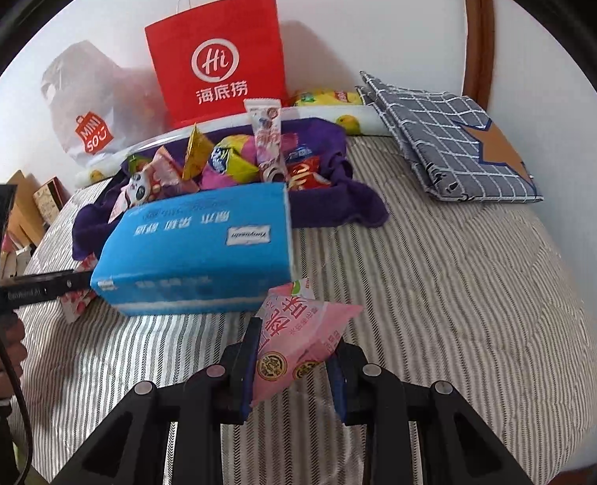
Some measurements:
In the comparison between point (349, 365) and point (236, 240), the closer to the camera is point (349, 365).
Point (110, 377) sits 13.2 cm from the camera.
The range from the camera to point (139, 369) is 14.0 cm.
